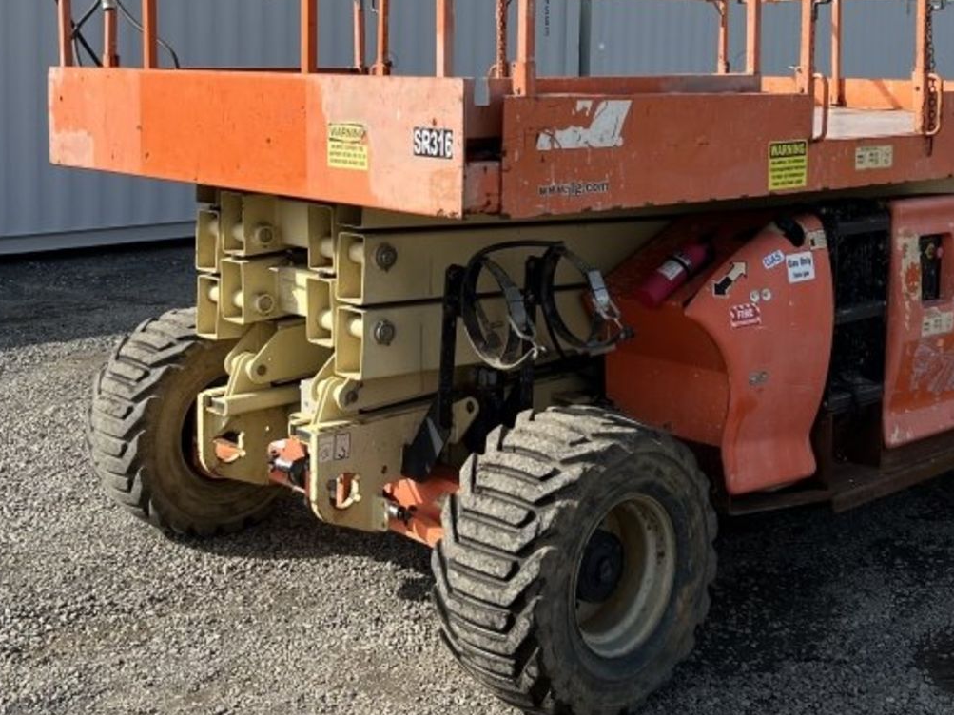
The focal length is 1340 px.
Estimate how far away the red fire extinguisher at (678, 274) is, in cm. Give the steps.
Opposite edges: (640, 301), (709, 243)
True span ~ 28.1 cm
Span in pixels = sqrt((709 - 640)**2 + (301 - 243)**2) = 90 px
Distance = focal length * true span / span in pixels = 1340 * 28.1 / 90 = 418.4 cm
